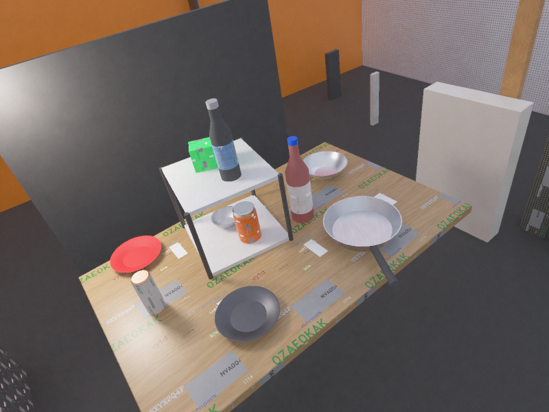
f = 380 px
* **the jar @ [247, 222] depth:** 4 feet
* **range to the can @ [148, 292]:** 3 feet
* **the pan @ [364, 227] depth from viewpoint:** 4 feet
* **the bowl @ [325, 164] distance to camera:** 5 feet
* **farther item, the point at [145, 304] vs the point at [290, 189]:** the point at [290, 189]
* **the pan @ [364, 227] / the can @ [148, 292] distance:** 2 feet
